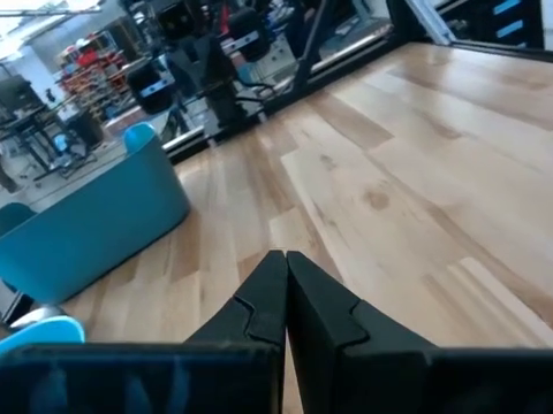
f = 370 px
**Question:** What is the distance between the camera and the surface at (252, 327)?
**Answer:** 0.06 m

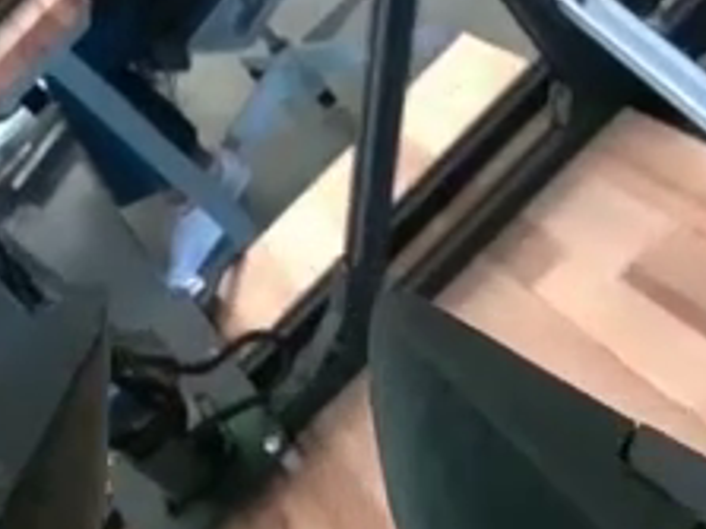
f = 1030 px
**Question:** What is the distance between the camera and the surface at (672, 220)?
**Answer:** 0.63 m

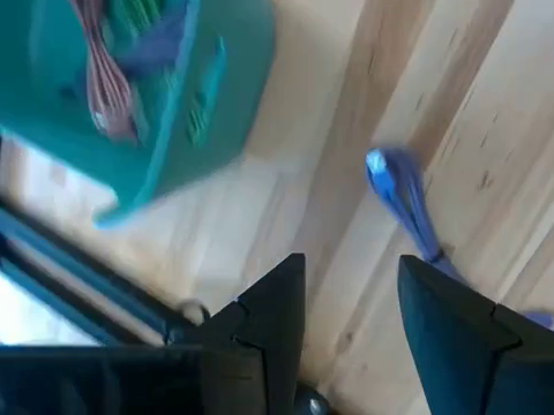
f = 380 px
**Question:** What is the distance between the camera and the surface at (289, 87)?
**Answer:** 0.28 m

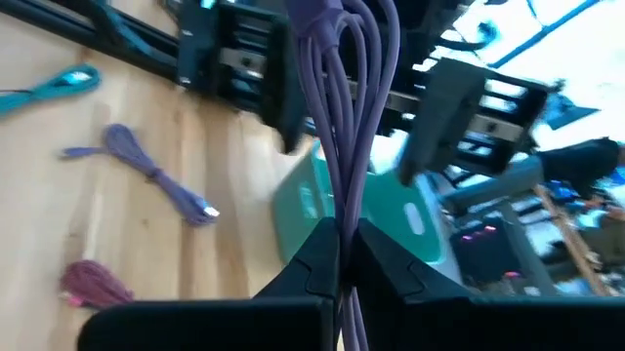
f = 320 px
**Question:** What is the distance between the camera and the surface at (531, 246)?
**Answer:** 2.51 m

